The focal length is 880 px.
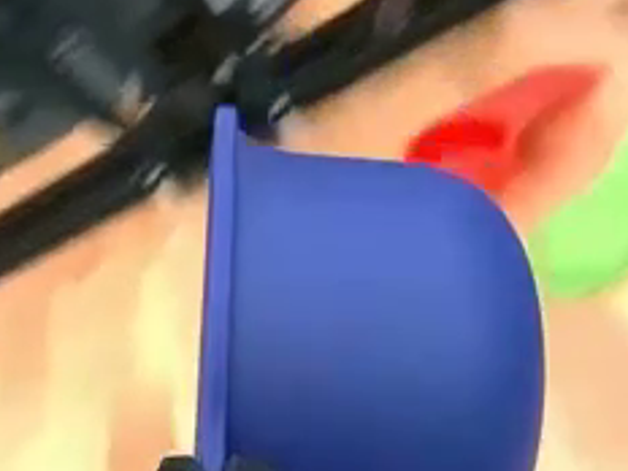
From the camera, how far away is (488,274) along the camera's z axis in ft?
0.416

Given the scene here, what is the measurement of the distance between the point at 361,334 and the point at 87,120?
202 mm

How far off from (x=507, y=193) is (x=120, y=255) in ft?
0.944

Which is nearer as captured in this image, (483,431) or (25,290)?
(483,431)

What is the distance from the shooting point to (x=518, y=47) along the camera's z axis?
0.628 meters

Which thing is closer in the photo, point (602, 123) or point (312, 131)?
point (602, 123)

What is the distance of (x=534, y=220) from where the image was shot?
50.9cm

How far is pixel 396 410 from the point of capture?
115mm

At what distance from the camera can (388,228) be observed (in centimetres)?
12.8

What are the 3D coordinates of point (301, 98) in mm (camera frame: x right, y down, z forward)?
(-13, -101, 684)

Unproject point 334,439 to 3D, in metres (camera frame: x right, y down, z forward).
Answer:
(0.002, 0.026, 0.113)

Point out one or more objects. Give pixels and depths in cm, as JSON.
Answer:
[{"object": "bowl", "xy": [374, 358], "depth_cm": 11.5}]

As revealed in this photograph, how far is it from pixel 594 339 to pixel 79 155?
499 millimetres

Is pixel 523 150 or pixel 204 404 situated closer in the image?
pixel 204 404

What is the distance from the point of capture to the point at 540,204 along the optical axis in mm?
518

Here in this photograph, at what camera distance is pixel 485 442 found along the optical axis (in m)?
0.120

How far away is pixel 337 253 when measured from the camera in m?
0.123
